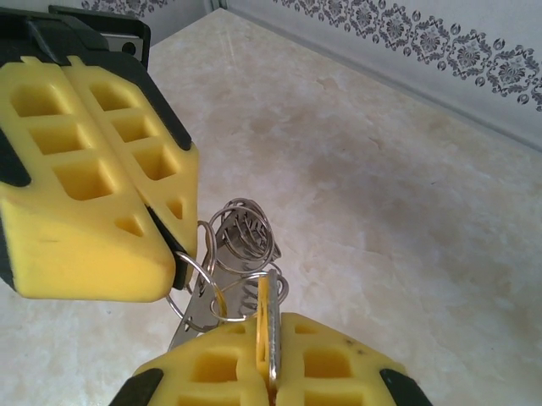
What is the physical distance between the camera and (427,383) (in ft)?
1.03

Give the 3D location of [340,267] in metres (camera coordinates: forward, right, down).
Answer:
(0.388, 0.080, 0.071)

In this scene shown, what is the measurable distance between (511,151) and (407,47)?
221 millimetres

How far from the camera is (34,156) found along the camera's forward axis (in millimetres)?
71

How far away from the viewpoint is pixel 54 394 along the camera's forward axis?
0.34 m

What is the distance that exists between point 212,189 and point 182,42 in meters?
0.40

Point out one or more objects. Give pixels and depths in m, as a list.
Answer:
- small yellow-headed key (269, 326): 0.069 m

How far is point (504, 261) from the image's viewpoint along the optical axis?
0.37 meters

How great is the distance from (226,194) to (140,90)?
36.3cm

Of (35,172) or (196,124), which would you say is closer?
(35,172)

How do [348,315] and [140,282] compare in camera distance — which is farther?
[348,315]

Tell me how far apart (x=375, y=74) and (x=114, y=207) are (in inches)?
23.79

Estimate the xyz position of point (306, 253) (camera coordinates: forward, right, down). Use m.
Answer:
(0.402, 0.043, 0.056)

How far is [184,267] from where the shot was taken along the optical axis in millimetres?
82

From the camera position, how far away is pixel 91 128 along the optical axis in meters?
0.08

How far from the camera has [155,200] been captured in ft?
0.27

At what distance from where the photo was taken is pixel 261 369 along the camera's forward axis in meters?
0.06

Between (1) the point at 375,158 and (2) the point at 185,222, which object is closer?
(2) the point at 185,222
